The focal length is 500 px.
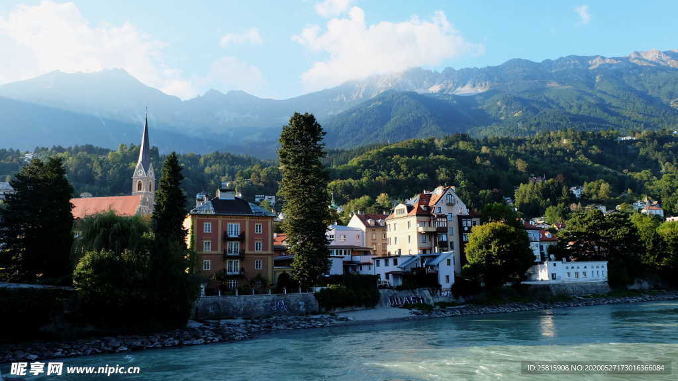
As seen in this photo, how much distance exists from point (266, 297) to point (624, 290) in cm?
5457

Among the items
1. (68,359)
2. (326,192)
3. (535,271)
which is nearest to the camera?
(68,359)

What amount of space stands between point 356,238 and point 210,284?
32229mm

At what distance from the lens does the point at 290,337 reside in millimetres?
37312

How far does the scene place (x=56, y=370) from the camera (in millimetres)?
25875

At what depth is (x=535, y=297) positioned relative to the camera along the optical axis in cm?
6222

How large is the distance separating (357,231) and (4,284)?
49289 mm

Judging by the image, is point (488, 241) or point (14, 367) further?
point (488, 241)

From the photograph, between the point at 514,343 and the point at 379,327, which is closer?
the point at 514,343

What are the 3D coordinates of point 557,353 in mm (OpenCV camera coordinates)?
(12061, 9023, 27438)

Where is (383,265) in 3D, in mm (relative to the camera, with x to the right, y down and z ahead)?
(5564, 9497, 62719)

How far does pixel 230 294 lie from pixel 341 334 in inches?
490

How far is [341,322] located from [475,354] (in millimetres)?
18371

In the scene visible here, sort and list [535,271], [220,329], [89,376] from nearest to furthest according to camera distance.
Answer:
[89,376] → [220,329] → [535,271]

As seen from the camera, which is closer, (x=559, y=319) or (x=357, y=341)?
(x=357, y=341)

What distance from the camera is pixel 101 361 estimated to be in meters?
28.1

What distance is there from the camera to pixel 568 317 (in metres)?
45.7

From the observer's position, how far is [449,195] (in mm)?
67625

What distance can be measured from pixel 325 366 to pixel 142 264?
16.8 metres

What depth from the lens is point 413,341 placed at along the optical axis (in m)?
33.3

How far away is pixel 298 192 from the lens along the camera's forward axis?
5134cm

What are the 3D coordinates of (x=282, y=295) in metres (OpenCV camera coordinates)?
(-5.28, 9.78, 46.25)

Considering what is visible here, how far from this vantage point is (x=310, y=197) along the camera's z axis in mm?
51188
